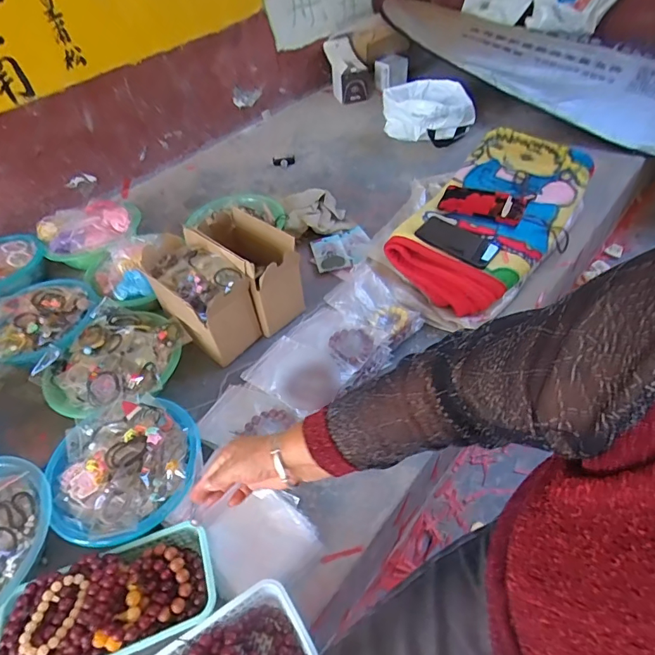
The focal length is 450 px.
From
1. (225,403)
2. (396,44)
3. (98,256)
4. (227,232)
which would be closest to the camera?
(225,403)

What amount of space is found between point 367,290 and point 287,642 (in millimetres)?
601

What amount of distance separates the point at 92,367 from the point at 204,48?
1115 mm

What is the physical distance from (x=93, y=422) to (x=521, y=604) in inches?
25.72

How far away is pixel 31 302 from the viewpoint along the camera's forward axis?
0.914m

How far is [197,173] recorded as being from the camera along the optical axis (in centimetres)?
152.5

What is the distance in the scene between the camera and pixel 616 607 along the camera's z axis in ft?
0.747

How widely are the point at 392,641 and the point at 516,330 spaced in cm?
31.2

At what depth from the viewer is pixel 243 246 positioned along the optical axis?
984mm

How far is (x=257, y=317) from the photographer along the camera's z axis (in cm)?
87.8

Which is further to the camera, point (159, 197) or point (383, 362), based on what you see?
point (159, 197)

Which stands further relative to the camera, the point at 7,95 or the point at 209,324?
the point at 7,95

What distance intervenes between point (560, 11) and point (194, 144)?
1.466m

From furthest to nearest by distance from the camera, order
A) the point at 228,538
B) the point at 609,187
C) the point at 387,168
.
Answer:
the point at 387,168
the point at 609,187
the point at 228,538

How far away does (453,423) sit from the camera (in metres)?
0.421

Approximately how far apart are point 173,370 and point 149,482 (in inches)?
8.19

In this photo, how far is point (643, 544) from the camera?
0.223 meters

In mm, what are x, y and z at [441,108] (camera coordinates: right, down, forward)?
(337, -649, 1336)

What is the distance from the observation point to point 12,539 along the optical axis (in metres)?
0.615

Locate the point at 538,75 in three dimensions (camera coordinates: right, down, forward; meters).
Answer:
(0.712, -0.849, 1.519)

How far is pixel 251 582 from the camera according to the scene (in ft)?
1.992

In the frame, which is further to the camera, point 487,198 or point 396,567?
point 487,198

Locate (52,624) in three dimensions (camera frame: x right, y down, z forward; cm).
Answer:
(-32.3, 34.9, 52.9)
